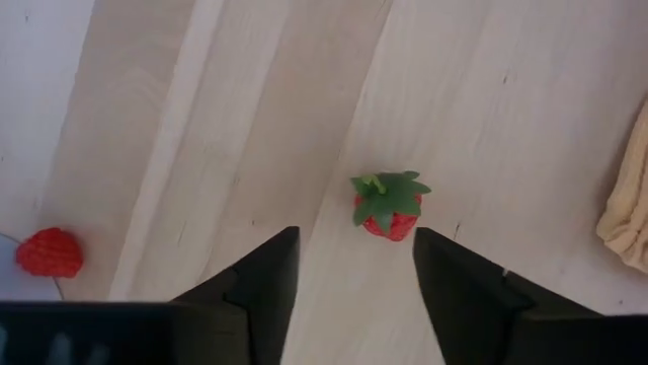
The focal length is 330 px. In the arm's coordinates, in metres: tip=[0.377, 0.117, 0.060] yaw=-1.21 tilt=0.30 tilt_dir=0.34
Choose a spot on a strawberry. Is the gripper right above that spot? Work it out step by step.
Strawberry: at (389, 205)
Where the gripper would land: (346, 216)
Gap right in the image ≈ 0.018 m
Gap up in the image ≈ 0.008 m
Image right, in the arm's axes = (cos(yaw), sin(yaw)) = (cos(-1.21), sin(-1.21)) = (0.353, -0.936)
Image up, in the arm's axes = (-sin(yaw), cos(yaw)) = (0.936, 0.353)
Move = gap right · image right + gap up · image up = 0.018 · (0.353, -0.936) + 0.008 · (0.936, 0.353) = (0.014, -0.014) m
New position = tip + move = (0.377, 0.117) + (0.014, -0.014) = (0.391, 0.103) m
Distance to move = √(0.014² + (-0.014)²) = 0.01980 m
Lined up (within 0.02 m)? 0.01980 < 0.02, so yes
